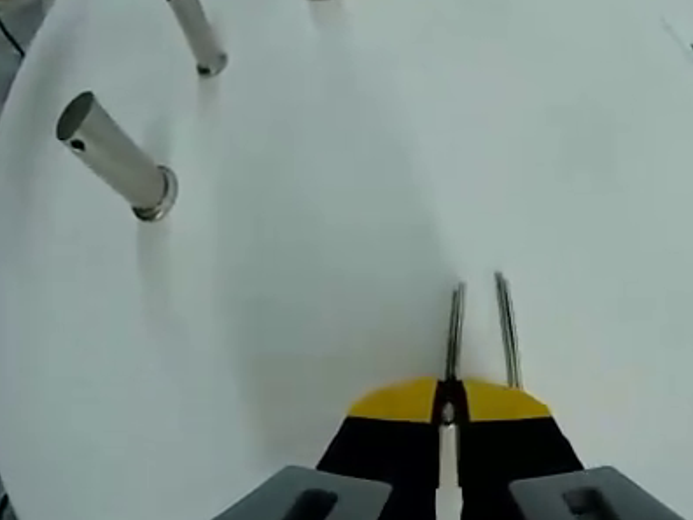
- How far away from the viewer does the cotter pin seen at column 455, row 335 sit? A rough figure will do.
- I'd say 5 inches.
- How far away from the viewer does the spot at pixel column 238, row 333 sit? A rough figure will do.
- I'd say 5 inches.
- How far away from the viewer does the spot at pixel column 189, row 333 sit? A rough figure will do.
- I'd say 6 inches.
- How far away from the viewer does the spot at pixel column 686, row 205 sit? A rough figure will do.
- I'd say 5 inches.
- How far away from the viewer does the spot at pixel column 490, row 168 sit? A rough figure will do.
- I'd say 6 inches.
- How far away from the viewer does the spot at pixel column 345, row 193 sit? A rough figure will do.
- I'd say 6 inches.
